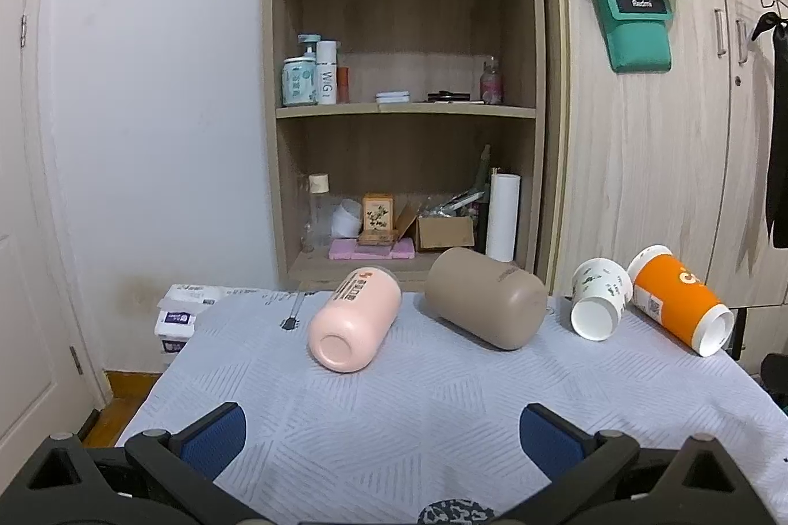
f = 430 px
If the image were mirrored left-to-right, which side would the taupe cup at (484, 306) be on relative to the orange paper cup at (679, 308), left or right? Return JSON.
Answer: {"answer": "right"}
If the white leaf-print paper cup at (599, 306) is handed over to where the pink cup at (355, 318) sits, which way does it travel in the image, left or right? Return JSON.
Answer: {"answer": "left"}
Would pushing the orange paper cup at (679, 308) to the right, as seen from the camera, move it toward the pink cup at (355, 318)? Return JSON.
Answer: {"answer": "no"}
